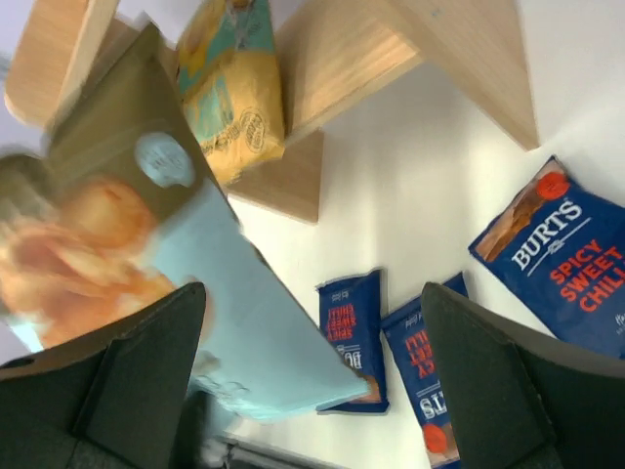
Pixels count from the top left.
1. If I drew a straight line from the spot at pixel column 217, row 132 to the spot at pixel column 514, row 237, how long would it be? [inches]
My estimate is 14.4 in.
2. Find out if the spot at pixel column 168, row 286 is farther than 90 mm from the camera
yes
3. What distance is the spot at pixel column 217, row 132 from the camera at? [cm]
About 47.9 cm.
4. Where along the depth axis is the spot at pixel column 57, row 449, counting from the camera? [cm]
Depth: 6.6 cm.
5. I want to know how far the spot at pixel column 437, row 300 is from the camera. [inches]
Estimated at 5.1 in.
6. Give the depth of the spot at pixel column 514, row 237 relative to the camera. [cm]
It's 40.0 cm away.
